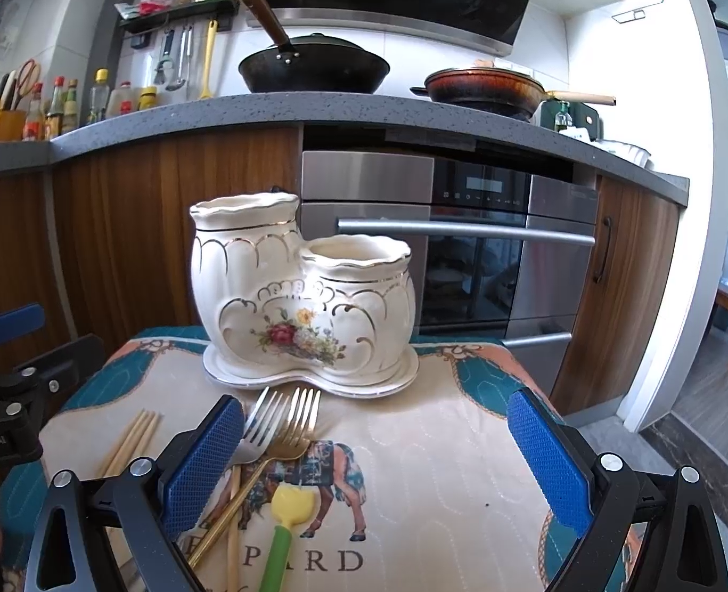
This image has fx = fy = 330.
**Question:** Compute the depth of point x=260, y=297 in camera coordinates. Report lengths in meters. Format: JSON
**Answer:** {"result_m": 0.213}

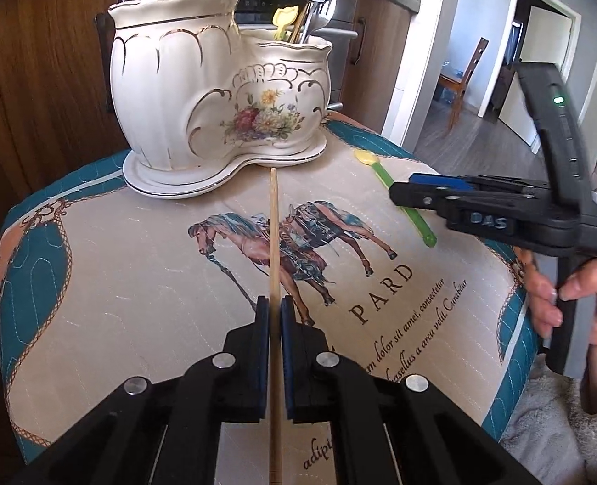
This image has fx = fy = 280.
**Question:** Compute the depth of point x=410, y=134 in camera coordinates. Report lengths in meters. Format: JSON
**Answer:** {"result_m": 1.170}

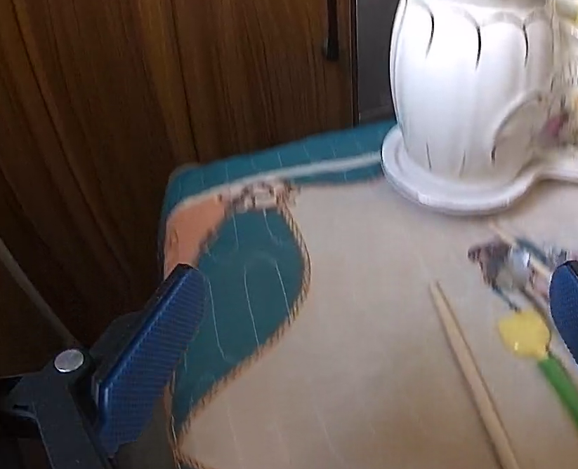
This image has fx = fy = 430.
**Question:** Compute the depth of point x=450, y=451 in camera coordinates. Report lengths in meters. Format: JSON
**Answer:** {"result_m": 0.159}

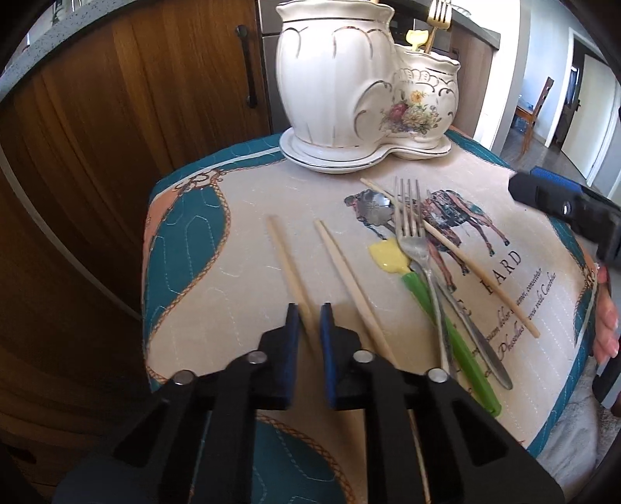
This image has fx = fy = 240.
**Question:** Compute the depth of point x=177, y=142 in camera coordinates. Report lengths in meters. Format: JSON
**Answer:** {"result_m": 0.318}

